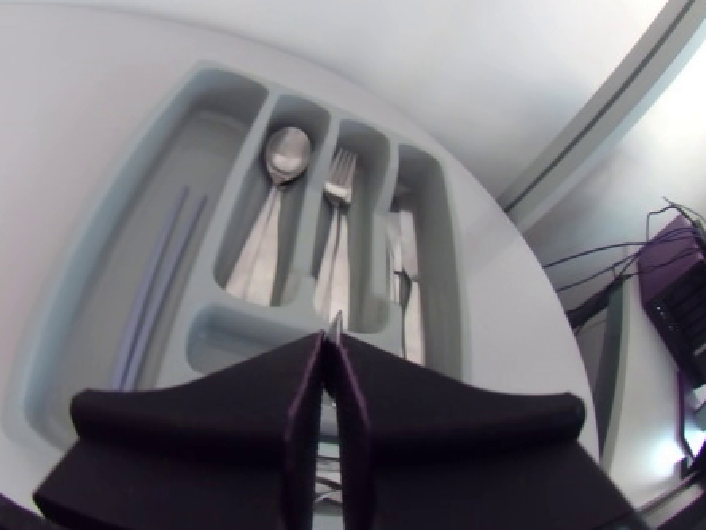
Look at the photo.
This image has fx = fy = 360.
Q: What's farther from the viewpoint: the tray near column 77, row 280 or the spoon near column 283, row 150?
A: The spoon
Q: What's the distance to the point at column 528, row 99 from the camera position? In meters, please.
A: 0.599 m
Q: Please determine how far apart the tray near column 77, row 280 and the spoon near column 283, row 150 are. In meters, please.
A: 0.219 m
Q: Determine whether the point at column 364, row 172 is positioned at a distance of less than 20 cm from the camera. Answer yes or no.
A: No
